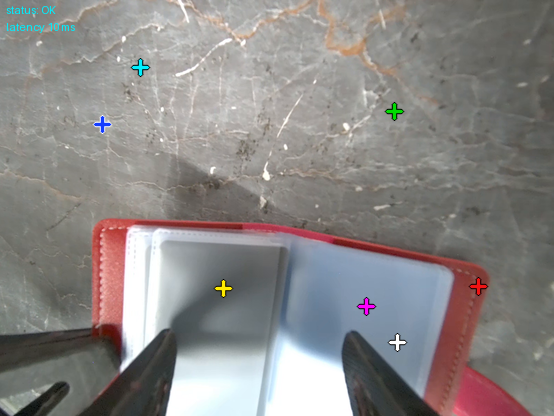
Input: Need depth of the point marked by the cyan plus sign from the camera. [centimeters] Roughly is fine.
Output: about 12 centimeters
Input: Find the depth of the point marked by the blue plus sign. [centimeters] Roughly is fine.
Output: about 13 centimeters
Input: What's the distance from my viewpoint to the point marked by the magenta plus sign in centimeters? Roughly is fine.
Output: about 10 centimeters
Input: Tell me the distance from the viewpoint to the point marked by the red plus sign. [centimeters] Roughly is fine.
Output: about 10 centimeters
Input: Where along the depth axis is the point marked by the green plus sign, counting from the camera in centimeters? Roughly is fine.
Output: about 10 centimeters
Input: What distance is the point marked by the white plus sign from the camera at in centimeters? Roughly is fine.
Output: about 10 centimeters
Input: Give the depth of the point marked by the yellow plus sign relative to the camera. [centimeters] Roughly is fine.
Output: about 9 centimeters
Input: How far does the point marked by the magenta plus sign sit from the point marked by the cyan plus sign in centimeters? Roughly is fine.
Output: about 16 centimeters
